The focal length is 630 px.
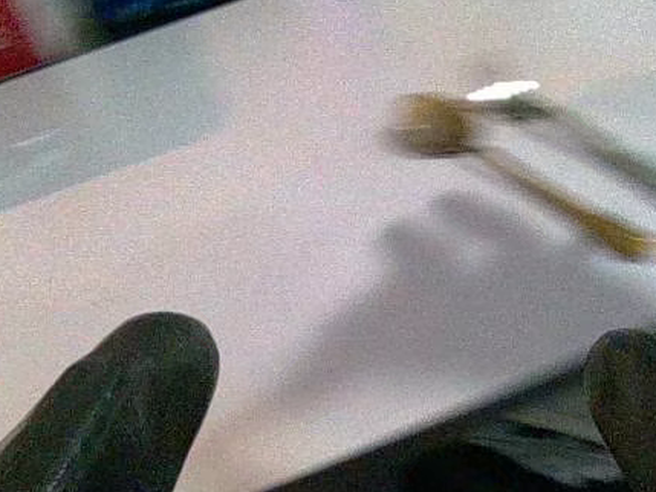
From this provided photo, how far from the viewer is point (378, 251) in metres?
0.286

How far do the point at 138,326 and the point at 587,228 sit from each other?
0.219 m

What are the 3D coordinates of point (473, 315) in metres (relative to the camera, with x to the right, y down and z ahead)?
(0.057, 0.027, 0.238)

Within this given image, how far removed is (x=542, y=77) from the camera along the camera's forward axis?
1.236 ft

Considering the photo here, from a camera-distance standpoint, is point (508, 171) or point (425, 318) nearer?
point (425, 318)

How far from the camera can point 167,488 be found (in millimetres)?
83

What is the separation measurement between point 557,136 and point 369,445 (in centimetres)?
20.2

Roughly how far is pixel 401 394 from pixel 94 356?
0.151 m

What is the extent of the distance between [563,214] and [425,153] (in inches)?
3.76

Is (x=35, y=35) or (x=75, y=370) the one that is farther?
(x=35, y=35)

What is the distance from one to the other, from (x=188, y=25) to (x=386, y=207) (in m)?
0.580

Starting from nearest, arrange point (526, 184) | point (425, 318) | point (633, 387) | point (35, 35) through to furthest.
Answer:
point (633, 387) < point (425, 318) < point (526, 184) < point (35, 35)

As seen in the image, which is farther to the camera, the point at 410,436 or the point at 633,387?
the point at 410,436

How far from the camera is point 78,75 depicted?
2.495ft

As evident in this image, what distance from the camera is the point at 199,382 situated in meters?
0.095

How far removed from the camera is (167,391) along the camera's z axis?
3.27 inches

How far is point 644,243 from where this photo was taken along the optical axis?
9.53 inches

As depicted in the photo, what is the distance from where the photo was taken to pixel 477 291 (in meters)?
0.249

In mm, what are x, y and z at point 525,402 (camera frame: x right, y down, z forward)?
(67, 54, 206)

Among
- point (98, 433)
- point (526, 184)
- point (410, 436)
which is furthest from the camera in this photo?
point (526, 184)

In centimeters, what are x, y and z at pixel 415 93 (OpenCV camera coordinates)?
(5.7, -9.8, 40.5)

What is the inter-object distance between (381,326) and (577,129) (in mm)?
163

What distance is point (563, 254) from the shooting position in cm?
25.2
